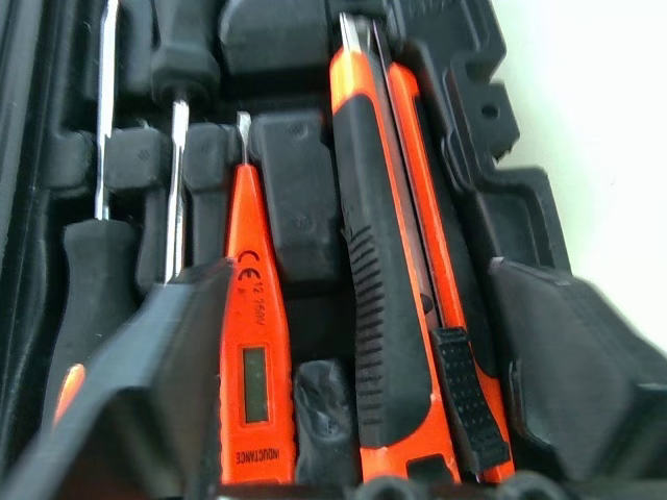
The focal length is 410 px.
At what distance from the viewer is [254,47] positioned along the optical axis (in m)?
0.127

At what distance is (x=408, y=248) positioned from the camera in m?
0.100

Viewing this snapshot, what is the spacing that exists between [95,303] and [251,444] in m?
0.054

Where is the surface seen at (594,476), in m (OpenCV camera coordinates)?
(0.041, 0.036, 0.065)

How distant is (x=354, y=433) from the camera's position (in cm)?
9.5

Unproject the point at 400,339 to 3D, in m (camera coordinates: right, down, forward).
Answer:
(0.015, 0.020, 0.092)

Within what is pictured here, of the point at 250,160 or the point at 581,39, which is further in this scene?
the point at 581,39

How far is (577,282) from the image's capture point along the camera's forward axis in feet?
0.255

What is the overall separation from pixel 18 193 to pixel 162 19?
0.067 m

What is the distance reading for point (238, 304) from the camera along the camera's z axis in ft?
0.335

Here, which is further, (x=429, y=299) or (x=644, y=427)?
(x=429, y=299)

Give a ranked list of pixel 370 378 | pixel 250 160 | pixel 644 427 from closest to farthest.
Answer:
pixel 644 427
pixel 370 378
pixel 250 160

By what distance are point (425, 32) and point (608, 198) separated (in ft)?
0.255

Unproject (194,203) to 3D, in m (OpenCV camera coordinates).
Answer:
(-0.039, -0.013, 0.114)

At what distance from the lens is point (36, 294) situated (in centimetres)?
10.7

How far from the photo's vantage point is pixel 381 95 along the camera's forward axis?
11.8 centimetres

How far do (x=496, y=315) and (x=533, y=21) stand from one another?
119 millimetres

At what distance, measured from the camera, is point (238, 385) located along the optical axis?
9.6 cm

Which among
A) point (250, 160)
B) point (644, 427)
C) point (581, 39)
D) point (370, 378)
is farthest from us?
point (581, 39)

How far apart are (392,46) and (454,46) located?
1.9cm

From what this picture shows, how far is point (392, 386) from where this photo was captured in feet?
0.292

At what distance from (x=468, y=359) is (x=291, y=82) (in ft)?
0.318
